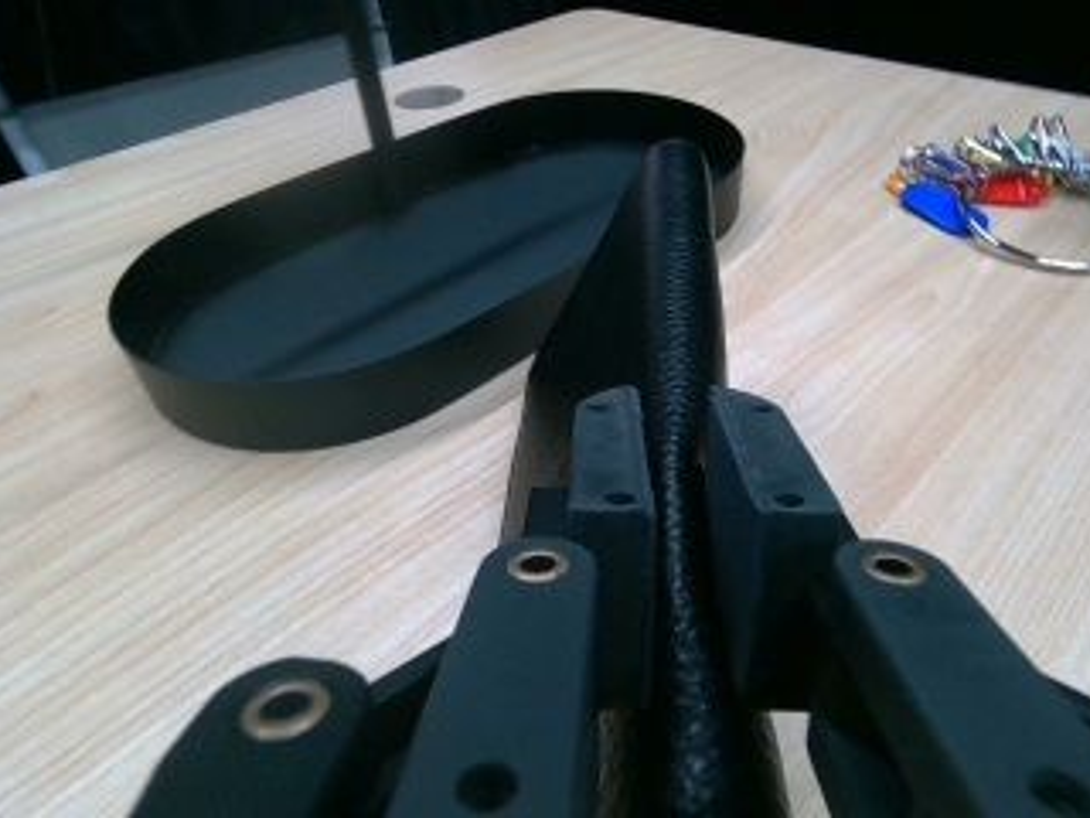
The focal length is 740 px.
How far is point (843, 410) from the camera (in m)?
0.255
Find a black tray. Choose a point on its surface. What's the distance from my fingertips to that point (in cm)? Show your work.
Where the fingertips would meet: pixel (663, 458), depth ≈ 11.4 cm
Black tray: pixel (342, 298), depth ≈ 32.1 cm
Ahead = object depth − fingertip depth = 32.1 − 11.4 = 20.7 cm
Right of the fingertips ≈ -12.2 cm
Down from the fingertips ≈ -5.6 cm
Straight-line distance = √(ahead² + right² + down²) = √(20.7² + (-12.2)² + (-5.6)²) = 24.7 cm
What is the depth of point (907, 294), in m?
0.306
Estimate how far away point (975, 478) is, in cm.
22.8
